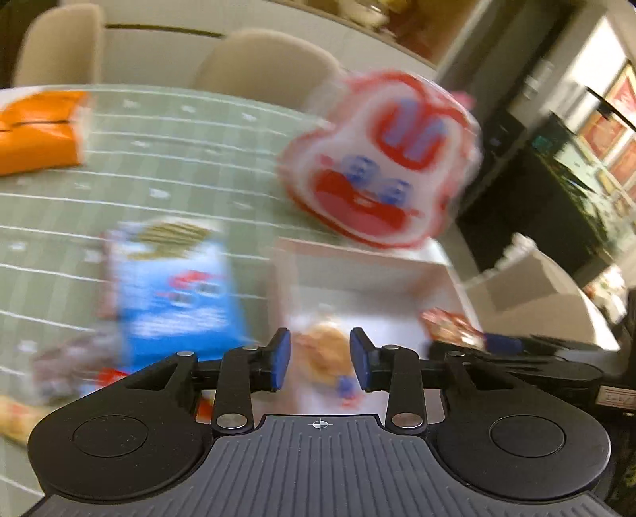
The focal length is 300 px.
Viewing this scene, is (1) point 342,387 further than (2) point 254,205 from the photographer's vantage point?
No

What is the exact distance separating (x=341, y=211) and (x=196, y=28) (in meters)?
1.072

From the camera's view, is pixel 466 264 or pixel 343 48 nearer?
pixel 343 48

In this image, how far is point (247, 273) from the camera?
28.8 centimetres

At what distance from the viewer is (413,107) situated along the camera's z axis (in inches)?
10.16

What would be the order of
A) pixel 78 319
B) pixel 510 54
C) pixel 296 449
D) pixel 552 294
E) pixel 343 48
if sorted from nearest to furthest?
pixel 296 449
pixel 78 319
pixel 552 294
pixel 343 48
pixel 510 54

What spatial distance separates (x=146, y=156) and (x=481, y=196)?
2348mm

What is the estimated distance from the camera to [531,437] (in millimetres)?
45

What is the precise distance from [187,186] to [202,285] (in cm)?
16.1

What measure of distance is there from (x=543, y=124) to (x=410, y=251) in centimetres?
209.1

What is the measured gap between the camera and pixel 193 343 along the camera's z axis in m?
0.189

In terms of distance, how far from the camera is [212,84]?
647mm

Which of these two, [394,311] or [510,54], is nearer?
[394,311]

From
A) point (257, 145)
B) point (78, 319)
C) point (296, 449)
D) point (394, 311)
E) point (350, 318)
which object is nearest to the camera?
point (296, 449)

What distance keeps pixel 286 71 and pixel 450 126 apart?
0.569 meters

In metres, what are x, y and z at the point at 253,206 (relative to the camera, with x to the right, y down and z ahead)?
(-0.078, -0.066, 0.343)

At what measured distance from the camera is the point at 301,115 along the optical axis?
475mm

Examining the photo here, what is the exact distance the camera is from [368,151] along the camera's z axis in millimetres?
289

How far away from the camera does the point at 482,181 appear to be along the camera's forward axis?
200.6 centimetres

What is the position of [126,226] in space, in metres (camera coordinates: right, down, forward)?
(-0.181, -0.034, 0.237)

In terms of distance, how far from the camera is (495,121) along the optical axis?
1.759 metres

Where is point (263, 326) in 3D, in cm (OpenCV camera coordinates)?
(-5.0, 5.7, 26.0)

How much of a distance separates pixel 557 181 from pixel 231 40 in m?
1.987
